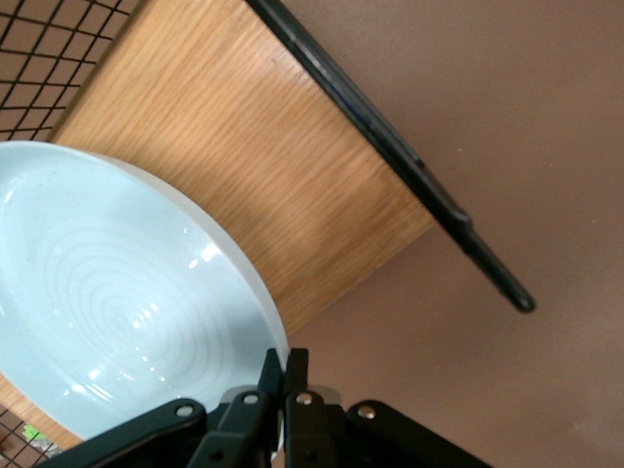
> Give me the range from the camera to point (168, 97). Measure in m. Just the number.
0.169
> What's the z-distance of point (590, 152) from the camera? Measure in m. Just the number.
0.311
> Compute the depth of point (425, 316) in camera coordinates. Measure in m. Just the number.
0.381
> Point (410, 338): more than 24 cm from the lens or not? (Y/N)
Y.
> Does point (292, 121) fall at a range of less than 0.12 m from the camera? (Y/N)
N.
